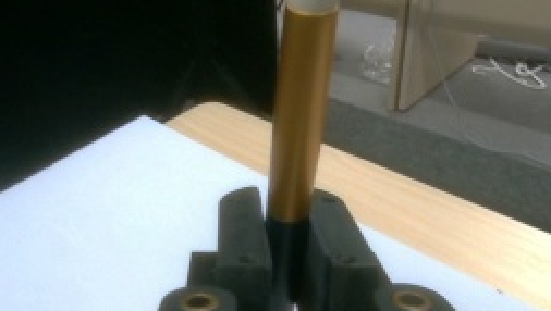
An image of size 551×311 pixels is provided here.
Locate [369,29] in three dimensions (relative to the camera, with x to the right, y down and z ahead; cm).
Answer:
(49.2, -66.9, 264.4)

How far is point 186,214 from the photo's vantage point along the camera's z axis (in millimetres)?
396

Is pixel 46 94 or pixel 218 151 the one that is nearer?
pixel 218 151

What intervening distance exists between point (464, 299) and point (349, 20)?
2.60 meters

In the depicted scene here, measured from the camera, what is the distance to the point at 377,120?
1.91 m

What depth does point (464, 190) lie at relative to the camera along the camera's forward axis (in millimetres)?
1553

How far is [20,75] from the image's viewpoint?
962mm

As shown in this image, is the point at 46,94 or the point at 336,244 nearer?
the point at 336,244

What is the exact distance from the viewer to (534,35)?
1555 millimetres

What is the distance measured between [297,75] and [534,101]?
216.2 cm

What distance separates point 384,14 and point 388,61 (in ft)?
1.75

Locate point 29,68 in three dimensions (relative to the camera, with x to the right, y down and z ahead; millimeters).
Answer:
(-523, -186, 977)

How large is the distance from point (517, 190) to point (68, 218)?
147.5 centimetres

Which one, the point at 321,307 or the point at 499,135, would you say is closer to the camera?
the point at 321,307

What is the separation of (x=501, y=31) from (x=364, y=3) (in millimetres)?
482

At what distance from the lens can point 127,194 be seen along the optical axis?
422mm

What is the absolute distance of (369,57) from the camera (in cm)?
237.5

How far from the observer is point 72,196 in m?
0.42

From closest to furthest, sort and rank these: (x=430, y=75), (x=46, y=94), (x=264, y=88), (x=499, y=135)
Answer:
(x=46, y=94) < (x=264, y=88) < (x=499, y=135) < (x=430, y=75)

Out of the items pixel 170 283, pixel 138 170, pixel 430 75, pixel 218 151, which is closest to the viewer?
pixel 170 283

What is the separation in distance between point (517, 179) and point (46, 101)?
4.627ft

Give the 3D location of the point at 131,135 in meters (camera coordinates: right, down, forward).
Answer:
(-0.156, -0.021, 0.504)

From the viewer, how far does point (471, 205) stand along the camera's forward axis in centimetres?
42.3
